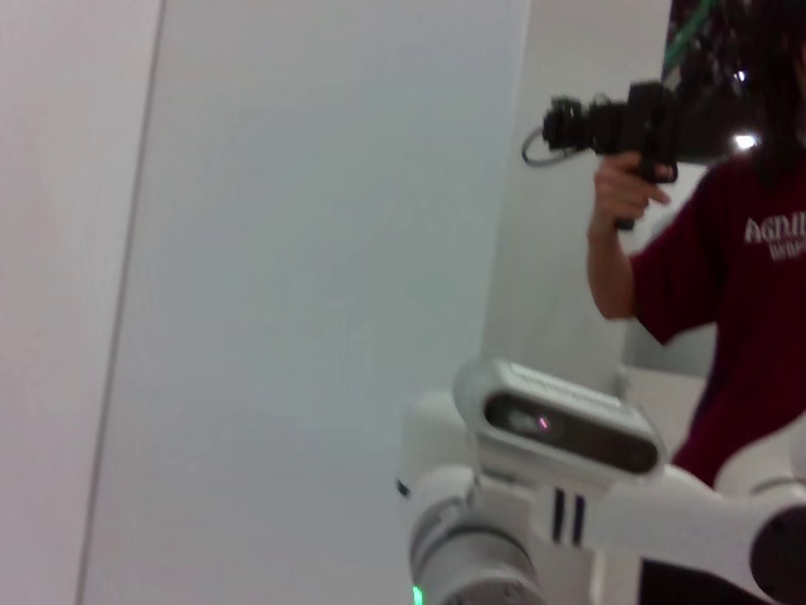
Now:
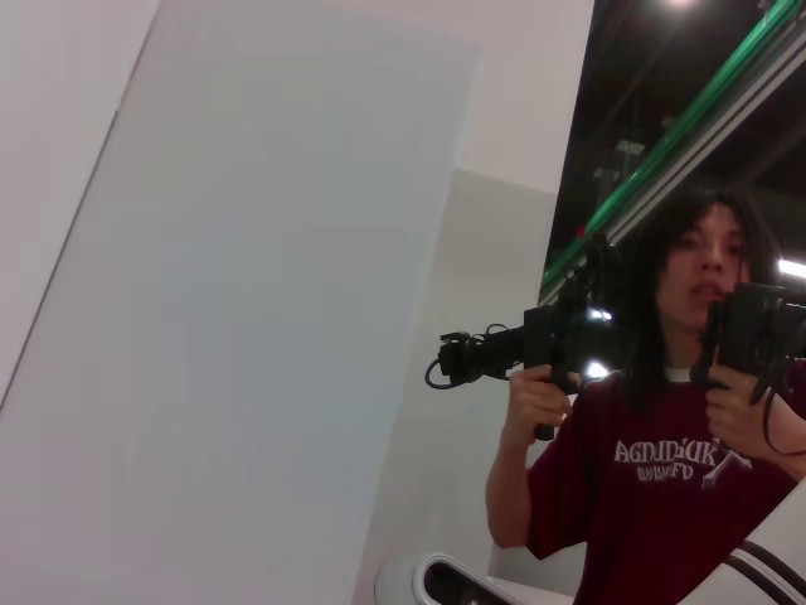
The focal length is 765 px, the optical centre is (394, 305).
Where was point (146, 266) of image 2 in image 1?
[233, 98]
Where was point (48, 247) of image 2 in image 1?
[137, 91]
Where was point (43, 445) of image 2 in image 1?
[171, 282]
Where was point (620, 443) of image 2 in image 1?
[750, 220]
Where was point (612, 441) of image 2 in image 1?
[742, 219]
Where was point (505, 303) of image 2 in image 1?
[627, 79]
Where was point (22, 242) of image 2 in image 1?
[109, 90]
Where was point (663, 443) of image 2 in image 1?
[797, 217]
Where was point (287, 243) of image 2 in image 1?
[369, 53]
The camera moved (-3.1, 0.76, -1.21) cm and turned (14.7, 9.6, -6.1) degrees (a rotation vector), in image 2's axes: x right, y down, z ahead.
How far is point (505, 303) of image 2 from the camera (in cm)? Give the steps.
Match in image 1: (627, 79)
Lens distortion: small
Without the rotation = (627, 79) rotated by (-14.7, -9.6, 6.1) degrees = (497, 303)
Disparity in x = 497 - 505 = -8 px, too small to triangulate
Estimated depth ≈ 203.4 cm
